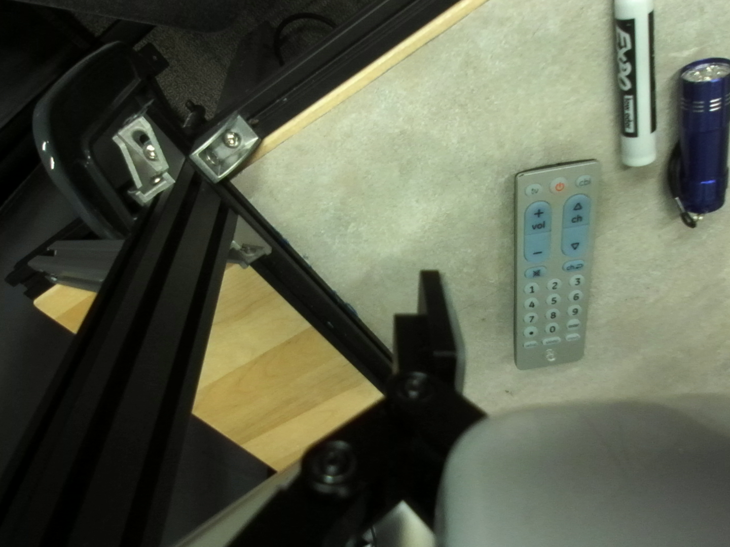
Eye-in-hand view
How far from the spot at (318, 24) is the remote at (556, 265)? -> 87.0 centimeters
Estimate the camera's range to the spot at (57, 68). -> 91.9 centimeters
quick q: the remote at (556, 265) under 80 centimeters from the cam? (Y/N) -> Y
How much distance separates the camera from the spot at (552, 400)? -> 45.1 centimeters
